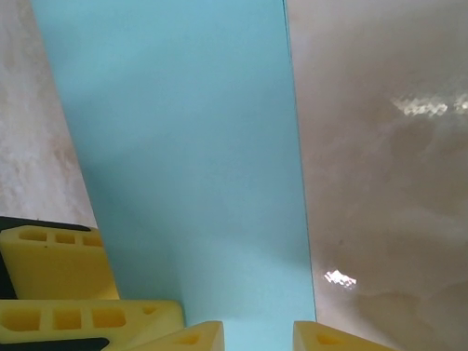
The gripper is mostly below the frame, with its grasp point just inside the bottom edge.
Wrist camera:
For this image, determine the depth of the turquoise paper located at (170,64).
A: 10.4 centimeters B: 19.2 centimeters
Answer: A
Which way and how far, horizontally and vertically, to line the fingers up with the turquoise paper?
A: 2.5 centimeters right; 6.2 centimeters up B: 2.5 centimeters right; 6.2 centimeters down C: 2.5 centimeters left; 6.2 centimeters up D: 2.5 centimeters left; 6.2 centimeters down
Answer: C
